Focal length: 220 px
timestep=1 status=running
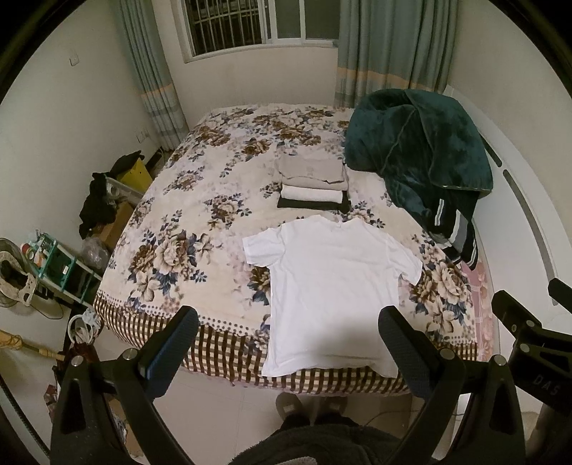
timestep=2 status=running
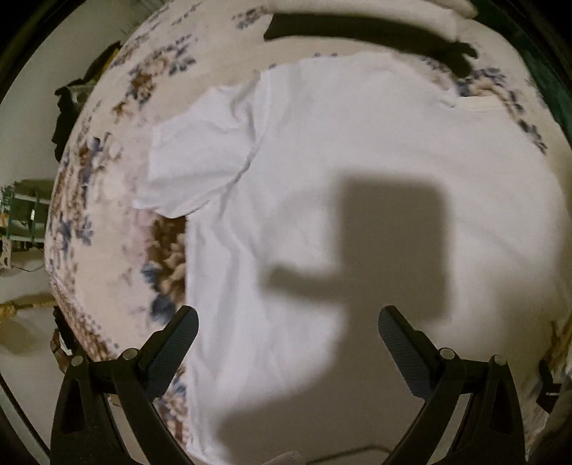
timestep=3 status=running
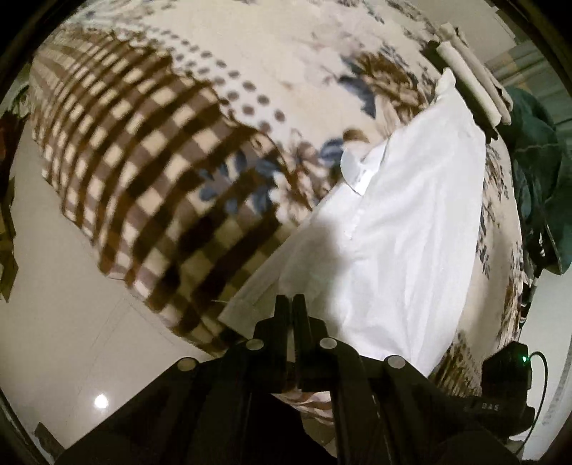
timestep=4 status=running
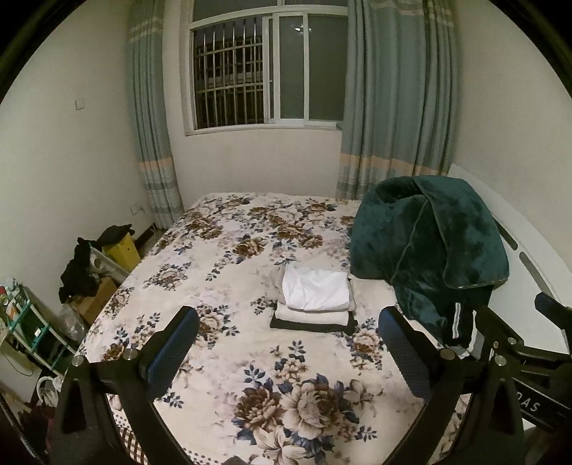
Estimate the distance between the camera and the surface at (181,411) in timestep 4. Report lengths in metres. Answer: 0.44
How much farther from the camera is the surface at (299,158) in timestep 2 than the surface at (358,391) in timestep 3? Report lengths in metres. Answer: 0.12
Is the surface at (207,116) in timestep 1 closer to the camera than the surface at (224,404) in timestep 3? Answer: No
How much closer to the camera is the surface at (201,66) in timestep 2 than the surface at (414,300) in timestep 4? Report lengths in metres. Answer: 0.56
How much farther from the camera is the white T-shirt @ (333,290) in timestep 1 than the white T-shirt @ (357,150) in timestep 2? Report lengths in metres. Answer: 0.55
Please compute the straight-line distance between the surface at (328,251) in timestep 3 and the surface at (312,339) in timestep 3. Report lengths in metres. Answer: 0.07
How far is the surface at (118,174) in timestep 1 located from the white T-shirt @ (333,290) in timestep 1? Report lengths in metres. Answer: 1.84
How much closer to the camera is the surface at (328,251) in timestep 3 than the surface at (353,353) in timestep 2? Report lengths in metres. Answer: 0.02
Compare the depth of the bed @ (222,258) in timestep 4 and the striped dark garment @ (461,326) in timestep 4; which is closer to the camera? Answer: striped dark garment
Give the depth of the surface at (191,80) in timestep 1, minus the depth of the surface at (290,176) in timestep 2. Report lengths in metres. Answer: 1.30
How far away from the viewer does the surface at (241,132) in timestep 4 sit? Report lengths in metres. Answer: 1.57
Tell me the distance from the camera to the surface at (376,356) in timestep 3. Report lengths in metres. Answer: 0.13
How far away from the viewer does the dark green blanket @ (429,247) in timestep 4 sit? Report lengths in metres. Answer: 0.82
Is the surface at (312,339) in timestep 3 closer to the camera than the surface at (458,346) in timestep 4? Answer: Yes
